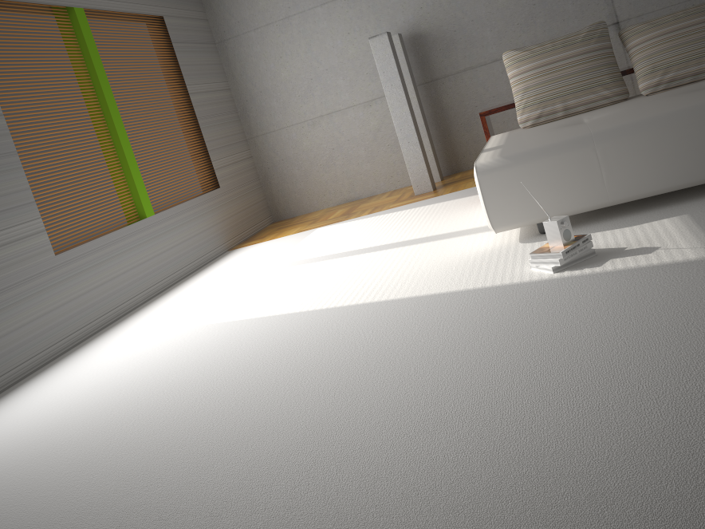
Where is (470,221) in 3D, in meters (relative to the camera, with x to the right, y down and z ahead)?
(0.87, -0.32, 5.19)

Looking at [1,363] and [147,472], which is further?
[1,363]

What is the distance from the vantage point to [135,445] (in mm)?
2901

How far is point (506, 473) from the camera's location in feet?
6.22

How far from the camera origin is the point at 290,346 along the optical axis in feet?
11.7

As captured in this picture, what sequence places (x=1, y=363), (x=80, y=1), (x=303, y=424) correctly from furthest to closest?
(x=80, y=1), (x=1, y=363), (x=303, y=424)

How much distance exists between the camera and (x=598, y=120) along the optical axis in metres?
4.35

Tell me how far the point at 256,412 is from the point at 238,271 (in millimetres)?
3388

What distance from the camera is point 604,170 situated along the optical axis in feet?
12.8

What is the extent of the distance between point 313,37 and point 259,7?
76cm

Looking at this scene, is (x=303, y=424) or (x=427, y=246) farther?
(x=427, y=246)

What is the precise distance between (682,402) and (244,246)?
603 centimetres

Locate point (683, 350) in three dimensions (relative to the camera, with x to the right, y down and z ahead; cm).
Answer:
(104, 27, 225)

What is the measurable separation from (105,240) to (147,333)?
1237mm

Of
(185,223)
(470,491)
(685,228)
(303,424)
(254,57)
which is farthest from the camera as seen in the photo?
(254,57)

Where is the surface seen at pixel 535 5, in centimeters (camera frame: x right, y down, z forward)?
(197, -277, 738)

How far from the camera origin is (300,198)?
8.69m

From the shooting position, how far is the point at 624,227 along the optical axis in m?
3.79

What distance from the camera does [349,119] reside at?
27.0ft

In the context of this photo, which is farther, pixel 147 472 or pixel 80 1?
pixel 80 1

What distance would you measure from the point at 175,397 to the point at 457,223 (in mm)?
2666

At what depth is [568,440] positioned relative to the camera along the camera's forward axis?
6.41ft

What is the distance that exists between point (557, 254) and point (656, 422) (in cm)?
155
